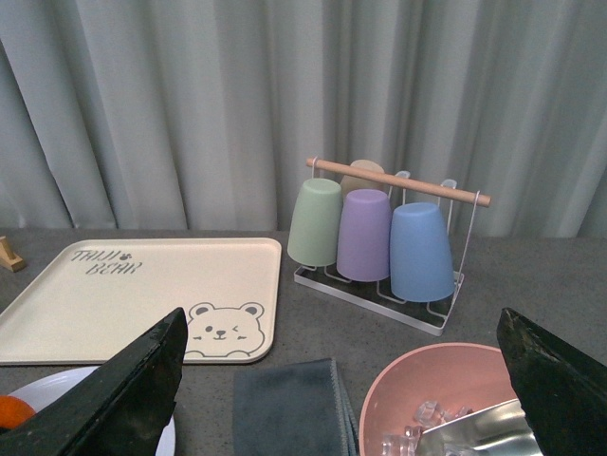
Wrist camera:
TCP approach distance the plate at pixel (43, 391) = 0.179 m
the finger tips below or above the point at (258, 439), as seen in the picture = Above
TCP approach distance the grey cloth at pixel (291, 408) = 0.171 m
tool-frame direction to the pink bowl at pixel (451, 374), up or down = Down
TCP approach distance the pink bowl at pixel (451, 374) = 0.166 m
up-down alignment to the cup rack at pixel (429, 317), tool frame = Down: 0.281 m
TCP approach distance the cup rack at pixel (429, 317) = 0.305 m
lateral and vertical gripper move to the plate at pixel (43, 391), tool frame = Left: 0.282 m, then down: 0.270 m
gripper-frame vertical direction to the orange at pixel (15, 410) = Down
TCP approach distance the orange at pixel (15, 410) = 0.145 m
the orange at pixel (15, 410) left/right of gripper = Left
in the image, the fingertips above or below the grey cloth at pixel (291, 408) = Above
